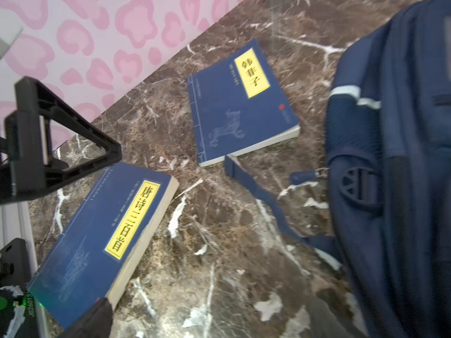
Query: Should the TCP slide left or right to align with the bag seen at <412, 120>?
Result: The bag seen at <412, 120>? right.
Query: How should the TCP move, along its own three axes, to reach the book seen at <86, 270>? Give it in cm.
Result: It's 13.9 cm left, 10.3 cm down and 10.3 cm forward in the gripper's frame.
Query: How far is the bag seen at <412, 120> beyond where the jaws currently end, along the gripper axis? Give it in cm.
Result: 10.2 cm in the pointing direction.
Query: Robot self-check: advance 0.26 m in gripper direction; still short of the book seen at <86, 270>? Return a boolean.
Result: false
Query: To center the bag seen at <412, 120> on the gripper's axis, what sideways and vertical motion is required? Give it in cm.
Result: Aligning the claw with the bag seen at <412, 120> in the gripper's own frame takes 16.6 cm right and 5.5 cm up.
